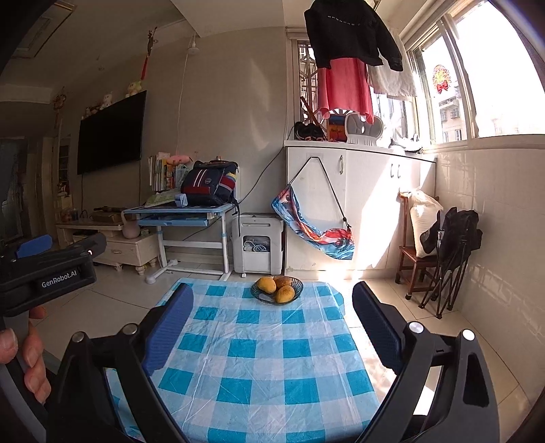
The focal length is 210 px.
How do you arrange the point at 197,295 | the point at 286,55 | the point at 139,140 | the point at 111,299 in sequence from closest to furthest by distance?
the point at 197,295 < the point at 111,299 < the point at 286,55 < the point at 139,140

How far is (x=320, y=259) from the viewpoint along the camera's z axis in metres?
1.451

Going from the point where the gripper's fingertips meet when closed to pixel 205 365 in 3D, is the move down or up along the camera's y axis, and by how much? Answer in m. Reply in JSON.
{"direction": "down", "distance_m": 0.211}

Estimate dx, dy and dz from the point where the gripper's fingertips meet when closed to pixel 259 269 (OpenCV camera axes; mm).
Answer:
(-100, 257, 1390)

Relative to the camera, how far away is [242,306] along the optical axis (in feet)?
1.677

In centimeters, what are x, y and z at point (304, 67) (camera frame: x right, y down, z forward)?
(29.3, -153.5, 154.2)

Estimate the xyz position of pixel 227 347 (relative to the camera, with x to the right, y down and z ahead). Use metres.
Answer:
(-0.091, 0.236, 0.363)

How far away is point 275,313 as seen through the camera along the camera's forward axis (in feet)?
1.586

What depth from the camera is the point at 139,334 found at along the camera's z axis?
0.065 m

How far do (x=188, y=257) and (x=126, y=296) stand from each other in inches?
28.87

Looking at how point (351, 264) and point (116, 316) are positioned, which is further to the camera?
point (351, 264)

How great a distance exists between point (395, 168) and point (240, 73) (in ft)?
4.740

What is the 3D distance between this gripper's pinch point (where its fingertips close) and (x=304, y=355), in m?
0.299

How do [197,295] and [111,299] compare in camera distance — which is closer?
[197,295]

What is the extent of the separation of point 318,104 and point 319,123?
42.1 centimetres

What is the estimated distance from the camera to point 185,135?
5.055ft

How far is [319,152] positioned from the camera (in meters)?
1.284

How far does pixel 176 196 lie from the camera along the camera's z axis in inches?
46.00

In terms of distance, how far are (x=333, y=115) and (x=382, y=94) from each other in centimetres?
52.6

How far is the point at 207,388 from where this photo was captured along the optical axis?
25.5cm

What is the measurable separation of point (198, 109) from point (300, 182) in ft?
3.531

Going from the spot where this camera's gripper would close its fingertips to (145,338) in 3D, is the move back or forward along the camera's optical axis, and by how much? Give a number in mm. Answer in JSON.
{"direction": "back", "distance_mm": 66}

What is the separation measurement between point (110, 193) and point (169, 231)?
90.7 centimetres

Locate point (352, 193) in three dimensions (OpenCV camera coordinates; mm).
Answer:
(533, -236, 1324)

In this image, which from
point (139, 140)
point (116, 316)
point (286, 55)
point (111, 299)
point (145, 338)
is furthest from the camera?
point (139, 140)

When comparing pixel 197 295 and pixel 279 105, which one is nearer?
pixel 197 295

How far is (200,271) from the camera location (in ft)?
5.268
